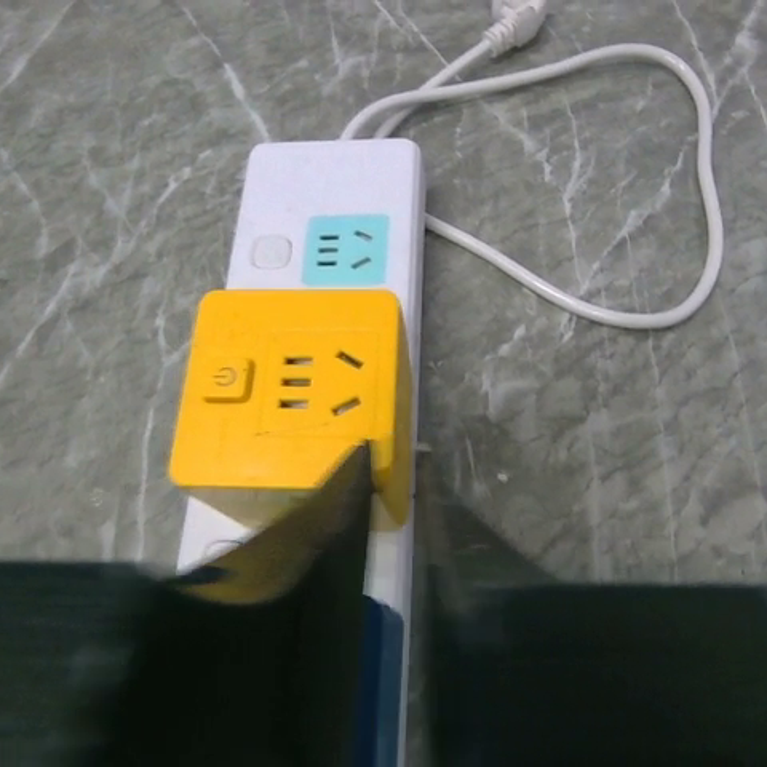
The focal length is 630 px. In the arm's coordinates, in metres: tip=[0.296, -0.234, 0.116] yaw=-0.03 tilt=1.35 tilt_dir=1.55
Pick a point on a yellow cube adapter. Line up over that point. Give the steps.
Yellow cube adapter: pixel (286, 400)
Going straight down, the gripper lands at: (400, 495)
Error right in the picture ~ -0.031 m
Error up in the picture ~ 0.021 m
Picture right, in the arm's axes = (cos(yaw), sin(yaw)) = (cos(-0.03), sin(-0.03)) = (1.000, -0.030)
Picture up, in the arm's axes = (-sin(yaw), cos(yaw)) = (0.030, 1.000)
Move = error right * picture right + error up * picture up = -0.031 * (1.000, -0.030) + 0.021 * (0.030, 1.000) = (-0.030, 0.022) m
Target = tip + move = (0.296, -0.234) + (-0.030, 0.022) = (0.266, -0.212) m
Distance to move = sqrt((-0.030)**2 + 0.022**2) = 0.037 m
Already lined up (within 0.02 m)? 0.037 >= 0.02, so no
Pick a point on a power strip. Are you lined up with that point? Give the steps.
Power strip: pixel (334, 192)
Going straight down, the gripper lands at: (400, 495)
Error right in the picture ~ -0.034 m
Error up in the picture ~ 0.144 m
Picture right, in the arm's axes = (cos(yaw), sin(yaw)) = (cos(-0.03), sin(-0.03)) = (1.000, -0.030)
Picture up, in the arm's axes = (-sin(yaw), cos(yaw)) = (0.030, 1.000)
Move = error right * picture right + error up * picture up = -0.034 * (1.000, -0.030) + 0.144 * (0.030, 1.000) = (-0.030, 0.145) m
Target = tip + move = (0.296, -0.234) + (-0.030, 0.145) = (0.266, -0.089) m
Distance to move = sqrt((-0.030)**2 + 0.145**2) = 0.148 m
Lined up (within 0.02 m)? 0.148 >= 0.02, so no
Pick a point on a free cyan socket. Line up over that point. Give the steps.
Free cyan socket: pixel (345, 251)
Going straight down, the gripper lands at: (400, 495)
Error right in the picture ~ -0.027 m
Error up in the picture ~ 0.113 m
Picture right, in the arm's axes = (cos(yaw), sin(yaw)) = (cos(-0.03), sin(-0.03)) = (1.000, -0.030)
Picture up, in the arm's axes = (-sin(yaw), cos(yaw)) = (0.030, 1.000)
Move = error right * picture right + error up * picture up = -0.027 * (1.000, -0.030) + 0.113 * (0.030, 1.000) = (-0.024, 0.114) m
Target = tip + move = (0.296, -0.234) + (-0.024, 0.114) = (0.272, -0.120) m
Distance to move = sqrt((-0.024)**2 + 0.114**2) = 0.116 m
Already lined up (within 0.02 m)? 0.116 >= 0.02, so no
